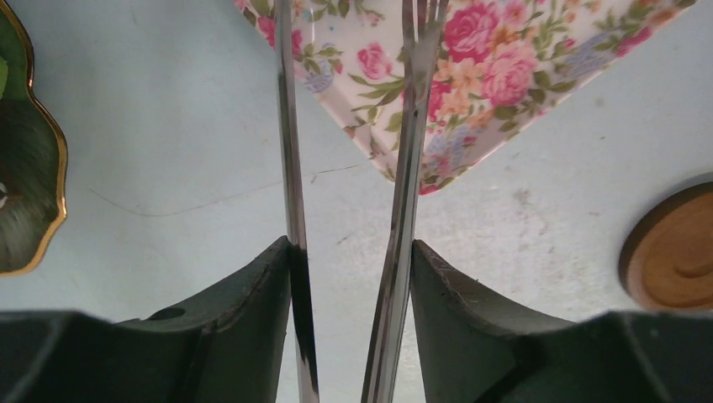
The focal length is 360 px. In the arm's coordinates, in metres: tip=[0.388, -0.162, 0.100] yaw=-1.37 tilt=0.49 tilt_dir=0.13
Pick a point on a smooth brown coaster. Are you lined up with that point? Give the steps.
Smooth brown coaster: pixel (667, 251)
Going straight down, the gripper lands at: (349, 177)
Gap right in the image ~ 0.227 m
Gap up in the image ~ -0.055 m
Image right, in the arm's axes = (cos(yaw), sin(yaw)) = (cos(-1.37), sin(-1.37)) = (0.199, -0.980)
Image up, in the arm's axes = (-sin(yaw), cos(yaw)) = (0.980, 0.199)
Move = gap right * image right + gap up * image up = 0.227 * (0.199, -0.980) + (-0.055) * (0.980, 0.199) = (-0.009, -0.233) m
New position = tip + move = (0.388, -0.162) + (-0.009, -0.233) = (0.379, -0.395) m
Length of the move = sqrt((-0.009)**2 + (-0.233)**2) = 0.233 m
Lined up (within 0.02 m)? 0.233 >= 0.02, so no
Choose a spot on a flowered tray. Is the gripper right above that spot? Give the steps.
Flowered tray: pixel (525, 48)
Going straight down, the gripper lands at: (349, 177)
Gap right in the image ~ 0.098 m
Gap up in the image ~ 0.077 m
Image right, in the arm's axes = (cos(yaw), sin(yaw)) = (cos(-1.37), sin(-1.37)) = (0.199, -0.980)
Image up, in the arm's axes = (-sin(yaw), cos(yaw)) = (0.980, 0.199)
Move = gap right * image right + gap up * image up = 0.098 * (0.199, -0.980) + 0.077 * (0.980, 0.199) = (0.095, -0.081) m
New position = tip + move = (0.388, -0.162) + (0.095, -0.081) = (0.483, -0.243) m
Length of the move = sqrt(0.095**2 + (-0.081)**2) = 0.125 m
Lined up (within 0.02 m)? 0.125 >= 0.02, so no
